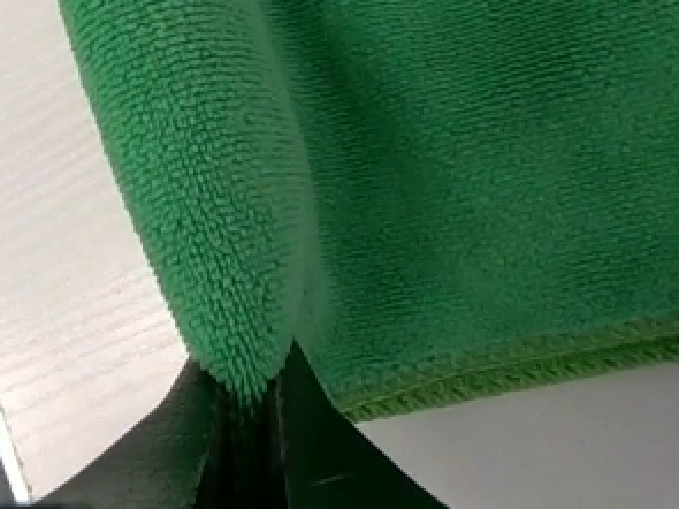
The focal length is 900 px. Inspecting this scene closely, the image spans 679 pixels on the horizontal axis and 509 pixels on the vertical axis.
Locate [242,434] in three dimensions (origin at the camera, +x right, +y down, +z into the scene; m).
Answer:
(-0.011, 0.020, 0.103)

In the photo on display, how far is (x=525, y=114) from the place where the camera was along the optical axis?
0.523 feet

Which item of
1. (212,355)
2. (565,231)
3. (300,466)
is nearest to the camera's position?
(300,466)

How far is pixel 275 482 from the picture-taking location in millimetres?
86

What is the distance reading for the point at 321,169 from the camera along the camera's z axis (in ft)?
0.541

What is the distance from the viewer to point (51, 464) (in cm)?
20.0

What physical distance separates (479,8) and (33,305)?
0.117 meters

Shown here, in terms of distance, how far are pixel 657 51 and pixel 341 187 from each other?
58 mm

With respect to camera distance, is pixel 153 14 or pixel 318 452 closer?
pixel 318 452

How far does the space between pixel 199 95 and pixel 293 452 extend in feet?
0.180

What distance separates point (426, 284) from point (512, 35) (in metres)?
0.046

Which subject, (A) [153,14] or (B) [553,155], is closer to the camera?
(A) [153,14]

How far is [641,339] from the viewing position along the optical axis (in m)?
0.158

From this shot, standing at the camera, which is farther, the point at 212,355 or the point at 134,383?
the point at 134,383

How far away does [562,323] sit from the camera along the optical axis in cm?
15.8

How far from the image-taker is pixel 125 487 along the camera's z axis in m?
0.082

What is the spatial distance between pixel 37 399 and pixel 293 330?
9.7 cm

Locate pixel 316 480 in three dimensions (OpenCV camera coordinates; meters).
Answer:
(-0.002, 0.021, 0.086)

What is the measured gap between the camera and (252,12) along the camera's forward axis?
141 millimetres

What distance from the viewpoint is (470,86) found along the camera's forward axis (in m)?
0.162

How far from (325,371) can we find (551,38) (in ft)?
0.231

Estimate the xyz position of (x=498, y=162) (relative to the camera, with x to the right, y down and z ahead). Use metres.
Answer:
(0.028, -0.016, 0.160)

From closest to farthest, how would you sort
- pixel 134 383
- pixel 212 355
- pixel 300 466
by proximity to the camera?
pixel 300 466, pixel 212 355, pixel 134 383
